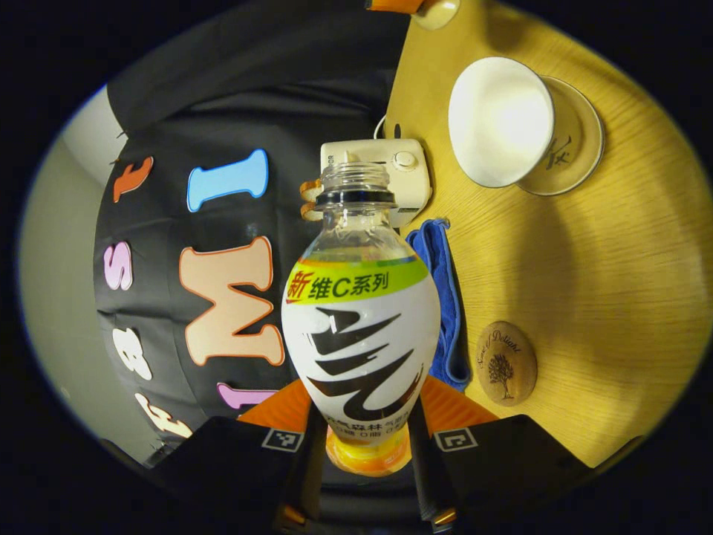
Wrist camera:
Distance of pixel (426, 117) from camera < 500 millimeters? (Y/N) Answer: Y
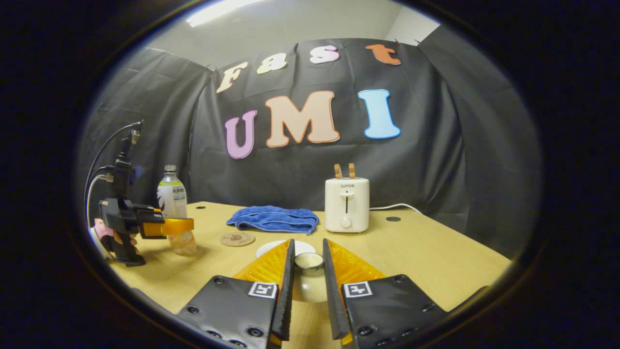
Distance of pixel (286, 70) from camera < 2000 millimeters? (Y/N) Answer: Y
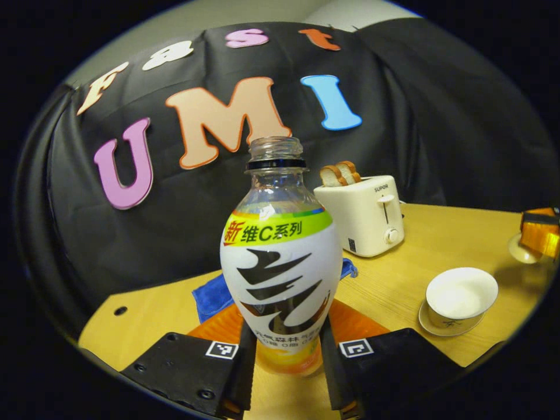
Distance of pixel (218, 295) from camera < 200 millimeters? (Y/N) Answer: N
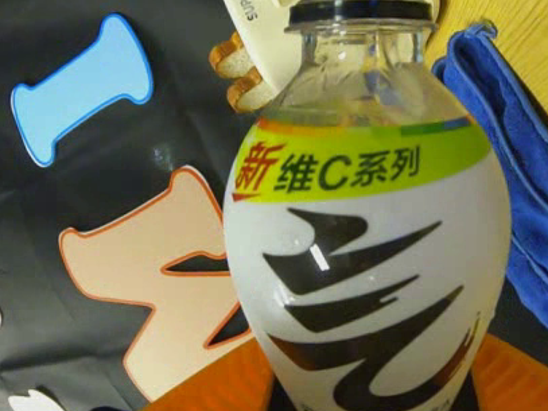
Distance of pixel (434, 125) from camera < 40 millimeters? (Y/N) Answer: N
